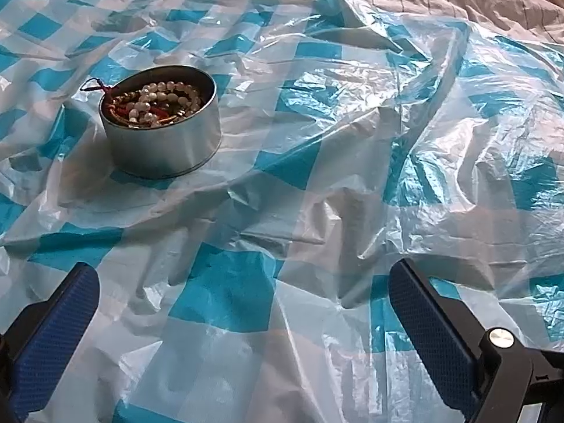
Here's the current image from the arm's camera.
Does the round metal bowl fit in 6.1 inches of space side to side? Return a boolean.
true
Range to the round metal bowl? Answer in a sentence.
The distance from the camera to the round metal bowl is 10.4 inches.
